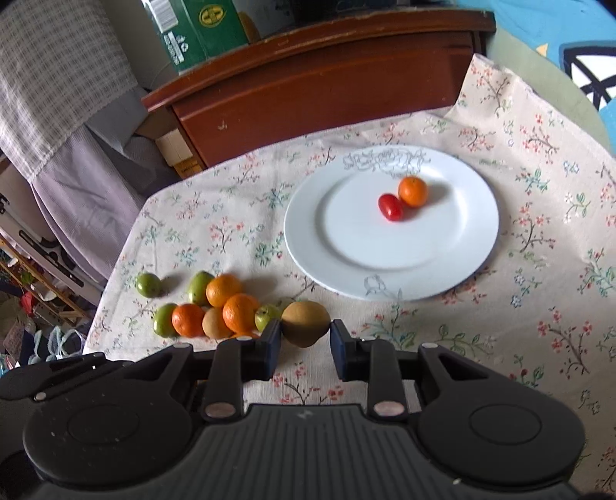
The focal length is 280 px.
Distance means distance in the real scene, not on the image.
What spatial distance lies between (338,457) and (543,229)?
0.271 m

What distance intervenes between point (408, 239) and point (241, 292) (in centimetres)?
15.0

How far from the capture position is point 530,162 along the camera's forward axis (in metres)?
0.229

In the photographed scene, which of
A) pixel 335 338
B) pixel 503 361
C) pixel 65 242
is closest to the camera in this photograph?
pixel 335 338

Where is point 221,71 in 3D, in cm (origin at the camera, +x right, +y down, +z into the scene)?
(-10.2, -23.2, 29.0)

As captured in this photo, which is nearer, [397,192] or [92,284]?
[397,192]

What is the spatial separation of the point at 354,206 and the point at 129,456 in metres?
0.271

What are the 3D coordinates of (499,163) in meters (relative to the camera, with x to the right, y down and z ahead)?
(0.219, -0.106, 0.254)

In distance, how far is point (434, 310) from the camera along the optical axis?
0.627 ft

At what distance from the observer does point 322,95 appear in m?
0.333

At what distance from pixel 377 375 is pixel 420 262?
0.164m

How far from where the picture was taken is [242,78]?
0.312m

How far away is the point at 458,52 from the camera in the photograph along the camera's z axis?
10.11 inches

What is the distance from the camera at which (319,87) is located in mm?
322

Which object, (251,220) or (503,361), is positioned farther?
(251,220)

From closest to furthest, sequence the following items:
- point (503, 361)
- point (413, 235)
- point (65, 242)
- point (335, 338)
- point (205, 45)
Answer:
point (335, 338), point (503, 361), point (413, 235), point (205, 45), point (65, 242)

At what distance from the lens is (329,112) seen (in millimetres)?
354

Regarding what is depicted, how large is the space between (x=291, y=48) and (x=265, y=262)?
0.250 m

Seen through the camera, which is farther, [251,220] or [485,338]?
[251,220]

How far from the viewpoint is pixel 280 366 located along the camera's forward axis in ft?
0.668

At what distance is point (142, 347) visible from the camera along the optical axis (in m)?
0.254

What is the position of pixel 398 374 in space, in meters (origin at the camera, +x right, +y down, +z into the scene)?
(0.026, 0.032, 0.072)

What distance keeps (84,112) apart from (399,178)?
1.949ft
